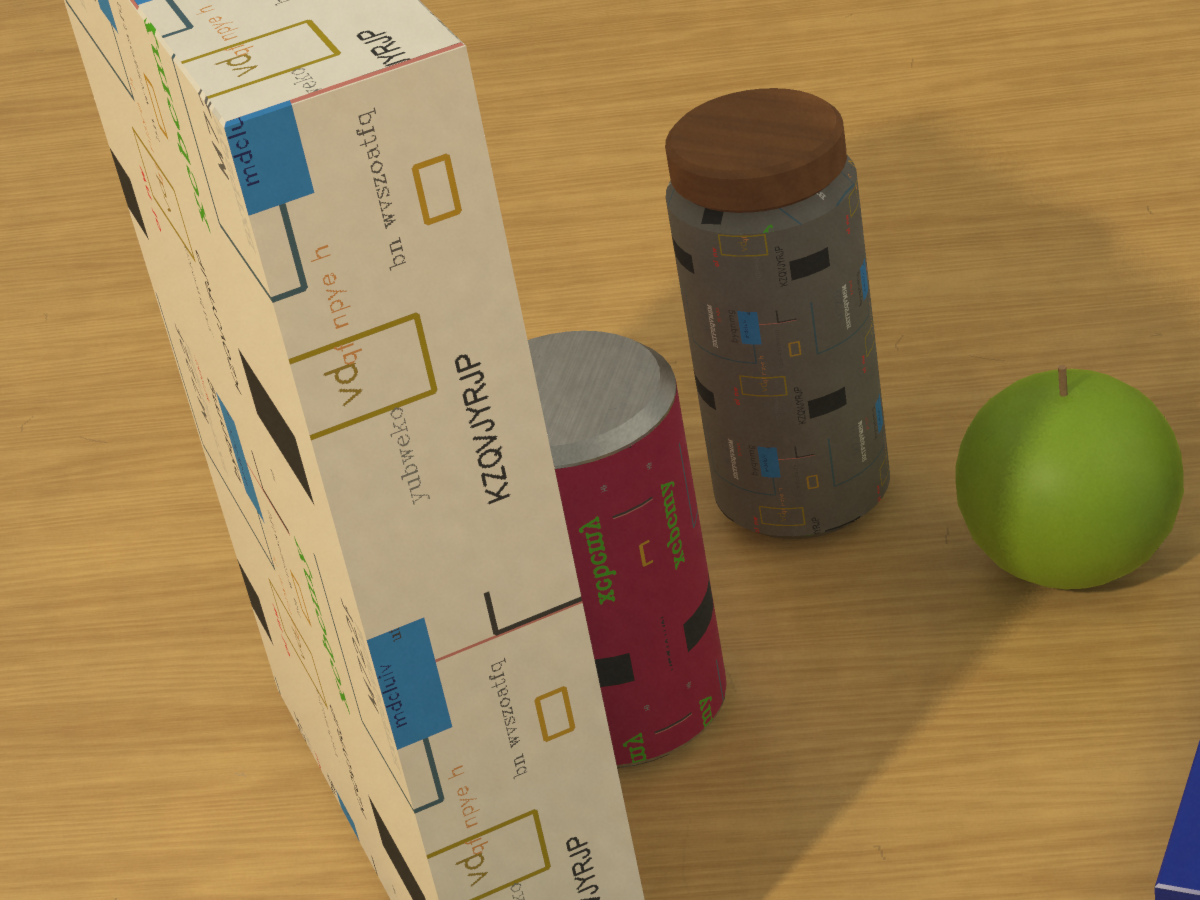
Next: the spot at x=839, y=276 or the spot at x=277, y=93, which is closer to the camera?
(A) the spot at x=277, y=93
(B) the spot at x=839, y=276

A

Which is closer to the camera if you compare the jar seen at x=778, y=311 and the spot at x=465, y=203?
(A) the jar seen at x=778, y=311
(B) the spot at x=465, y=203

B

What's the depth to the spot at x=421, y=142?
(A) 2400 mm
(B) 5227 mm
(C) 1102 mm
(D) 506 mm

D

